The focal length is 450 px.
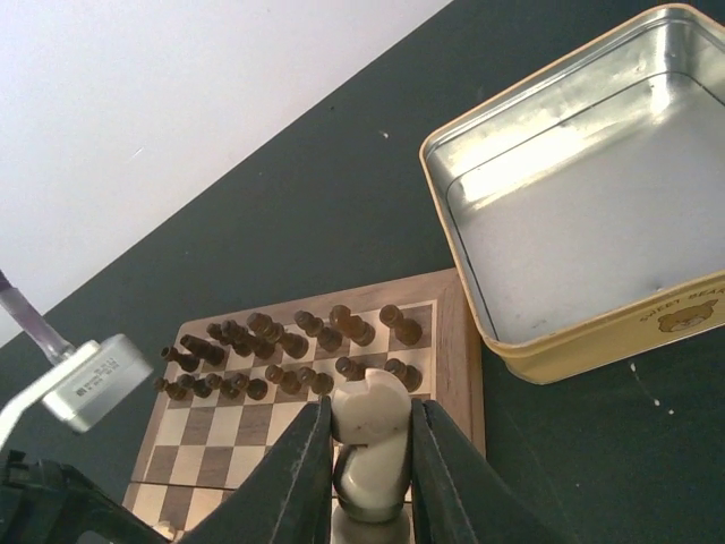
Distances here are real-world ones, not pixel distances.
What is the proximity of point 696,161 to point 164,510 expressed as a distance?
0.43m

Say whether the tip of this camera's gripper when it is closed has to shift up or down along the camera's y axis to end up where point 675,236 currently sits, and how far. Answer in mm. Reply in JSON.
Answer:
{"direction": "up", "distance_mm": 55}

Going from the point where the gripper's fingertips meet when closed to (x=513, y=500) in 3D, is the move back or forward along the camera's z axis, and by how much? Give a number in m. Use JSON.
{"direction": "back", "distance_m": 0.039}

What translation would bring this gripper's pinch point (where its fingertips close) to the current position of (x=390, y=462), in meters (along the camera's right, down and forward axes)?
(0.004, 0.004, -0.010)

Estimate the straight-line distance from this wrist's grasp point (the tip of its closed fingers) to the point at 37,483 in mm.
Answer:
153

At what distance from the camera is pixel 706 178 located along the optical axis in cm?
26.2

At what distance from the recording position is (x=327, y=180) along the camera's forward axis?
1.524 feet

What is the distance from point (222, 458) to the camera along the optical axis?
321 millimetres

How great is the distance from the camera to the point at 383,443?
8.6 cm

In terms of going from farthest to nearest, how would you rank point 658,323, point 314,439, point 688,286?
point 658,323
point 688,286
point 314,439

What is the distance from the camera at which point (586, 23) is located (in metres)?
0.38

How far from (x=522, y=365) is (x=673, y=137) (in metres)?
0.19

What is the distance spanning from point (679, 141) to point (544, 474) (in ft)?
0.74

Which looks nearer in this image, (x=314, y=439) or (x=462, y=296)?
(x=314, y=439)

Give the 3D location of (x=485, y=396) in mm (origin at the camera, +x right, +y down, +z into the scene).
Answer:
(78, 75, 269)

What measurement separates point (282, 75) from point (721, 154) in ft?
1.52

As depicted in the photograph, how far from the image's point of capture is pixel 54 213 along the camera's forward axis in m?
0.61

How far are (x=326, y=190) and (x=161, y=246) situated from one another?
275mm

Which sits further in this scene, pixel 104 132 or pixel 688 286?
pixel 104 132

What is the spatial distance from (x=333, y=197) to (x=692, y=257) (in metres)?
0.30

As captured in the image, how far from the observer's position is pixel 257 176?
55.0 cm

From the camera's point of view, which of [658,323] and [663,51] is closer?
[658,323]

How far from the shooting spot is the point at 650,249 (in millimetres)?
259

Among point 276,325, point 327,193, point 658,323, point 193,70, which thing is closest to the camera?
point 658,323

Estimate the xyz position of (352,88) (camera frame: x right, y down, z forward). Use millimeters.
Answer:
(-6, -222, 533)

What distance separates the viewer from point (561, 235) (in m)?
0.29

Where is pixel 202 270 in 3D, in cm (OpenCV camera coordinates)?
(-17.9, -0.3, 51.0)
